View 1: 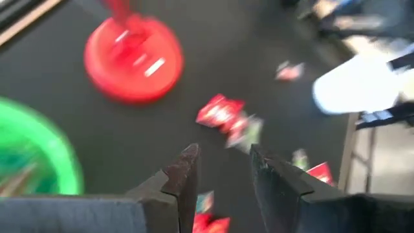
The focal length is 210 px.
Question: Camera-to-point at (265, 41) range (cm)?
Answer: 51.5 cm

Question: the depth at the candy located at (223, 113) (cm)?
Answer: 39.7 cm

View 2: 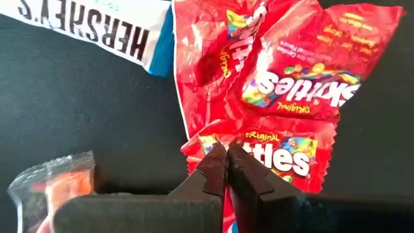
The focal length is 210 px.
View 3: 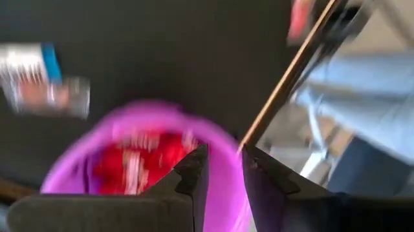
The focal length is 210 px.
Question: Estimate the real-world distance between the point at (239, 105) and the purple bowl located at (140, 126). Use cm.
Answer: 19.9 cm

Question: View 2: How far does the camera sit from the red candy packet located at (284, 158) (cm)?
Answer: 10.9 cm

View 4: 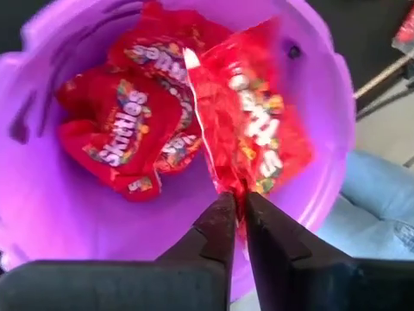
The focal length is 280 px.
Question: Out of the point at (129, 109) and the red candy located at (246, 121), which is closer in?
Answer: the red candy located at (246, 121)

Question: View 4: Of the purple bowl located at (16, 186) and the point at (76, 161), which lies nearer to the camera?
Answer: the purple bowl located at (16, 186)

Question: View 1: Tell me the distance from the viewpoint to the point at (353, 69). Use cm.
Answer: 48.1 cm

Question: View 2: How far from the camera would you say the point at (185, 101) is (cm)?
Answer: 10.5 cm

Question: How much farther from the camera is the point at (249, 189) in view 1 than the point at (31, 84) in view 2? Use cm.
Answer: 30.5 cm

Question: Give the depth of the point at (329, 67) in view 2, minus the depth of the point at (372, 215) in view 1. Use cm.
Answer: 6.1 cm

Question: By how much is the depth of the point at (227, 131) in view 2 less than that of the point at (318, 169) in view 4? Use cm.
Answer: 5.9 cm

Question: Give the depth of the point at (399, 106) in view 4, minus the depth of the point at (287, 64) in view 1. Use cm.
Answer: 110.1 cm

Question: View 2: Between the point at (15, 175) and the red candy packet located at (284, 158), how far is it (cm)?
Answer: 14.2 cm

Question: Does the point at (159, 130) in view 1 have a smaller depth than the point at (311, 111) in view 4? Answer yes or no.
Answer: no

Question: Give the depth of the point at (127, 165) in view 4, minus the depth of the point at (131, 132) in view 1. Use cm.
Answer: -13.1 cm

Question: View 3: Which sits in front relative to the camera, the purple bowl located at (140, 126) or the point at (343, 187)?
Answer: the purple bowl located at (140, 126)

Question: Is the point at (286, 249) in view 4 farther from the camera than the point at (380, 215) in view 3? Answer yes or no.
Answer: yes

